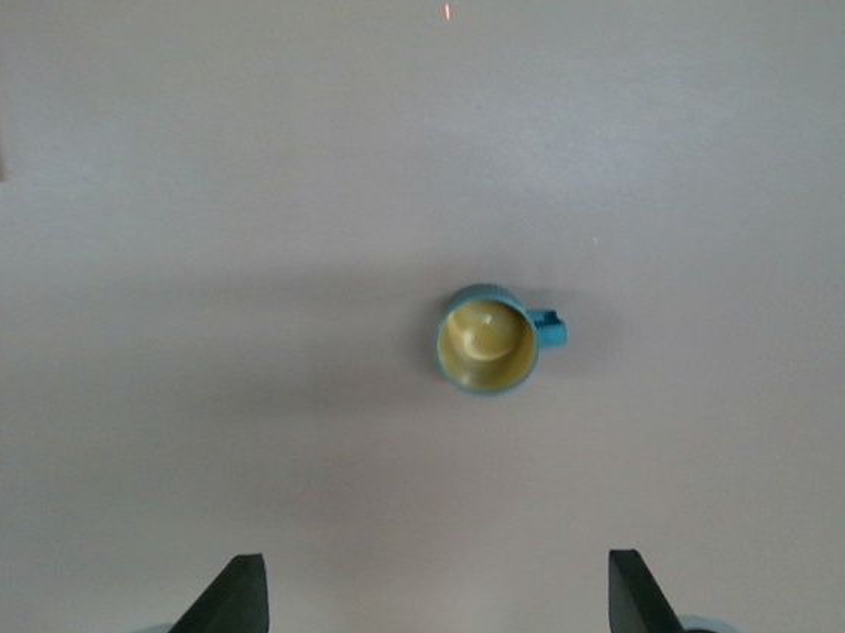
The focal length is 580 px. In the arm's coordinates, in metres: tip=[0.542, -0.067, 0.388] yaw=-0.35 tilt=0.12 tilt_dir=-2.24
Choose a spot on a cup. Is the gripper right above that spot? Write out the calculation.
Cup: pixel (491, 339)
Where the gripper would land: (476, 319)
Offset right in the picture ~ 0.014 m
Offset up in the picture ~ -0.018 m
Picture right, in the arm's axes = (cos(yaw), sin(yaw)) = (cos(-0.35), sin(-0.35)) = (0.939, -0.343)
Picture up, in the arm's axes = (-sin(yaw), cos(yaw)) = (0.343, 0.939)
Move = offset right * picture right + offset up * picture up = 0.014 * (0.939, -0.343) + (-0.018) * (0.343, 0.939) = (0.007, -0.022) m
New position = tip + move = (0.542, -0.067) + (0.007, -0.022) = (0.549, -0.089) m
Length of the move = sqrt(0.007**2 + (-0.022)**2) = 0.023 m
Lined up (within 0.02 m)? 0.023 >= 0.02, so no
